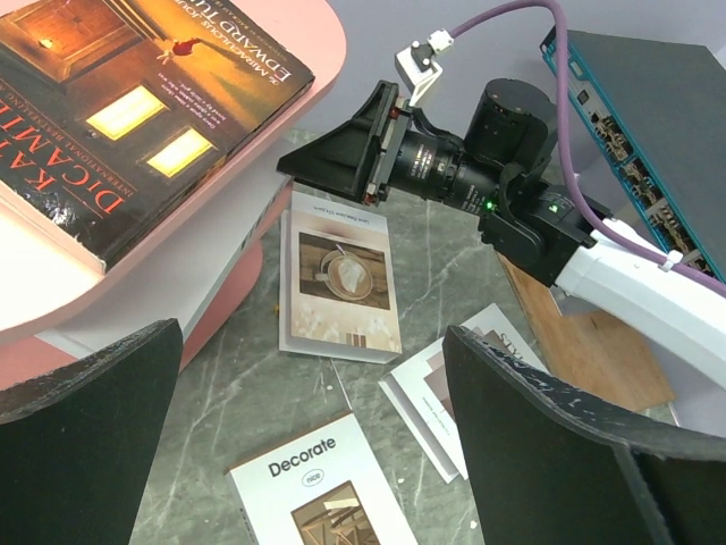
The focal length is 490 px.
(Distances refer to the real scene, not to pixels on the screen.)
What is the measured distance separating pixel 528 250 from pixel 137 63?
318 mm

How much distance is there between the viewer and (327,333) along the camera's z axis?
0.599 meters

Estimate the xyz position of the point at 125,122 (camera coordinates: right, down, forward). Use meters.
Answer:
(-0.126, -0.080, 0.251)

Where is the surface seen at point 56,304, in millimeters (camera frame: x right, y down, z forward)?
(-140, 15, 213)

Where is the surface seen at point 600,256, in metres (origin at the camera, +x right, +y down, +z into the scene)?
(0.186, -0.013, 0.397)

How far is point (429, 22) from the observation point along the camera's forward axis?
707mm

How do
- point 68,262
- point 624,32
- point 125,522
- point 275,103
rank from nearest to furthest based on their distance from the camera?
point 125,522 → point 68,262 → point 275,103 → point 624,32

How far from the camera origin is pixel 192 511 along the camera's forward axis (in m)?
0.503

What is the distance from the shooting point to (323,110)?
32.08 inches

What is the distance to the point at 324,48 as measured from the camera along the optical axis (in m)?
0.372

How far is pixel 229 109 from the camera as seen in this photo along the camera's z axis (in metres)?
0.288

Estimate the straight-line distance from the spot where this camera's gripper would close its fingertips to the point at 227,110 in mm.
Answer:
191

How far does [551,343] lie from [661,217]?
0.940ft

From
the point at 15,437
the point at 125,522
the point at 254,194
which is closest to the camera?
the point at 15,437

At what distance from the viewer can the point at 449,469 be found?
624mm

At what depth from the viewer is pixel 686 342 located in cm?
38.4

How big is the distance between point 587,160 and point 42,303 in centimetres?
108.2

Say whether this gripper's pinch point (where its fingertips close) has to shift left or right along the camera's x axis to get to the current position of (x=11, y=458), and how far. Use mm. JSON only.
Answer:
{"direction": "left", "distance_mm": 36}

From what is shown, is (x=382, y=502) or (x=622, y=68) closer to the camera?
(x=382, y=502)

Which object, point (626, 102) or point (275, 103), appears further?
point (626, 102)

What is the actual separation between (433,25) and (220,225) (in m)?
0.491

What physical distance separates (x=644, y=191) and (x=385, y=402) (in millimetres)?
404

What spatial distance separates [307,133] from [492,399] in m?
0.786

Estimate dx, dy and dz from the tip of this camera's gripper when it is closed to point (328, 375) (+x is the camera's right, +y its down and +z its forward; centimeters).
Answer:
(-3.0, 11.6, 48.9)

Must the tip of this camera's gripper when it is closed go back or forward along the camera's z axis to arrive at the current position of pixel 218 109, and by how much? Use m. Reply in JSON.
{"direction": "forward", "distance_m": 0.136}

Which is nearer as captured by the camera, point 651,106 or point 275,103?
point 275,103

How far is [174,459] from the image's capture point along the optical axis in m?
0.521
